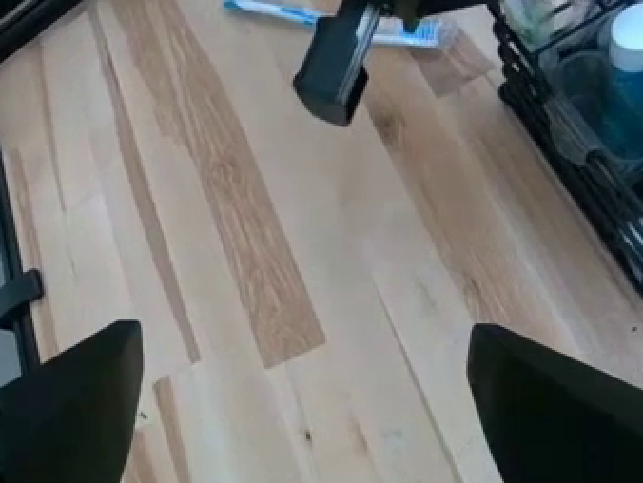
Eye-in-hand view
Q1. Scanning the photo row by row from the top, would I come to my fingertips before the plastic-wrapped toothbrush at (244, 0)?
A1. no

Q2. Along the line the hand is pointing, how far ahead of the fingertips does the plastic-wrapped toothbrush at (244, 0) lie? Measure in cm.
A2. 43.4 centimetres

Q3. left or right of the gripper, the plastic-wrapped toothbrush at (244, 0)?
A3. left

